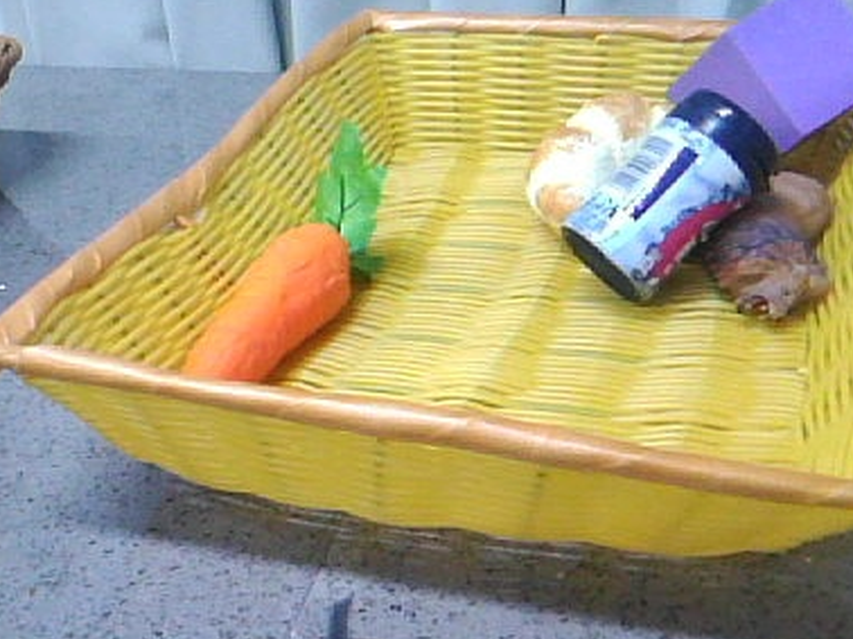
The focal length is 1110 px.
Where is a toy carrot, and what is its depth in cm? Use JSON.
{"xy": [292, 290], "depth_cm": 44.2}
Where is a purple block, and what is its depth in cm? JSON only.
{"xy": [797, 62], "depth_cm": 49.2}
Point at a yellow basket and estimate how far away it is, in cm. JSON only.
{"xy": [488, 391], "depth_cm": 42.7}
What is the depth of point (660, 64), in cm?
57.8
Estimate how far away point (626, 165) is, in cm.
46.0
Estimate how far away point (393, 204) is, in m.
0.575
